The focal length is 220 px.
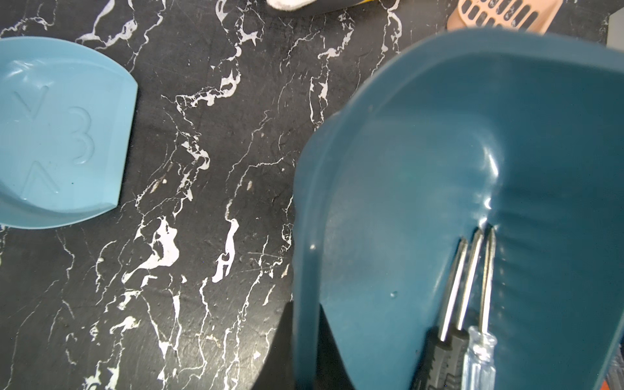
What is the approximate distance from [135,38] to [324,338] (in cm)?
28.5

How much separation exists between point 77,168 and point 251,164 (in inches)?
5.75

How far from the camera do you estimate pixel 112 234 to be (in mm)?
186

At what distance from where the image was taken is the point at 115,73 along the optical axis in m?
0.20

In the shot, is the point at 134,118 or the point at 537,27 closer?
the point at 134,118

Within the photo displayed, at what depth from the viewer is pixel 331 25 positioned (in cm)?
22.8

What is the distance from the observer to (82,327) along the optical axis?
176mm

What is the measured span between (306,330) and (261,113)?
0.19 m

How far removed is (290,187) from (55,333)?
0.717 feet

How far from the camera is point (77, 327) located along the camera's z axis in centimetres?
17.6

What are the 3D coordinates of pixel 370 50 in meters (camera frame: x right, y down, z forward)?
(0.066, -0.138, 0.228)

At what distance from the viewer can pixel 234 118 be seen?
0.21 m

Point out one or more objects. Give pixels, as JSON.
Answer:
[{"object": "clear handle", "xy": [479, 357]}]

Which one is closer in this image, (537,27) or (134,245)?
(134,245)

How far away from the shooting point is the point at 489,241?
0.15 meters

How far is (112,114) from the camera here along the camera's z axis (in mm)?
195

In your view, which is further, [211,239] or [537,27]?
[537,27]

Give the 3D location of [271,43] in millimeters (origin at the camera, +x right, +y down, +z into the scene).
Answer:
(-36, -139, 220)
